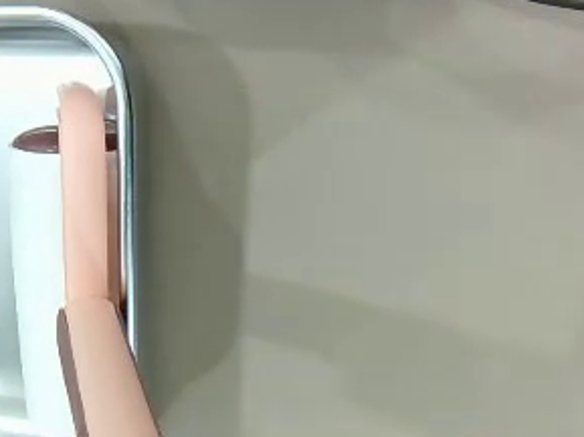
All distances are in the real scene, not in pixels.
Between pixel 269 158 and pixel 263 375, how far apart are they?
85 mm

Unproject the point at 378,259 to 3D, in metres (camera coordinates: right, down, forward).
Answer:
(0.032, 0.015, 0.266)

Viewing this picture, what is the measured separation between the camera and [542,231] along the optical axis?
260mm

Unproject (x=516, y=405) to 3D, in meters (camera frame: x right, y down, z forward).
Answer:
(0.090, 0.074, 0.278)

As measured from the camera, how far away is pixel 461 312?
27.0 cm

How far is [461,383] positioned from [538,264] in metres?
0.056

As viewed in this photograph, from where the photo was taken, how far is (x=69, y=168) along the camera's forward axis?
201 millimetres

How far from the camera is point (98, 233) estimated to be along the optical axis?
7.86 inches

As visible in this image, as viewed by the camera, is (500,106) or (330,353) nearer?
(500,106)

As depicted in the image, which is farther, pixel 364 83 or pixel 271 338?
pixel 271 338

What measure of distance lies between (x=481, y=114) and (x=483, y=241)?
47 millimetres

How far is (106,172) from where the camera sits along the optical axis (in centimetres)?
20.6

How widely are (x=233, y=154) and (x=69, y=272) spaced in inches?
3.41

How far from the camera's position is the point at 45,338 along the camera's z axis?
232 mm

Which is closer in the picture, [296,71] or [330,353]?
[296,71]

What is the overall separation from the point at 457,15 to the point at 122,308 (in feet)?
0.486

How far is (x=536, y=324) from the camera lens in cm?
26.9

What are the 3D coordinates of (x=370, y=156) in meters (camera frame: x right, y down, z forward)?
(0.028, -0.022, 0.257)

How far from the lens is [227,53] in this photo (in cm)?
25.1

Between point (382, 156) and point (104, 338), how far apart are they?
129 mm

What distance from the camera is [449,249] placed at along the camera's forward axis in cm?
26.4
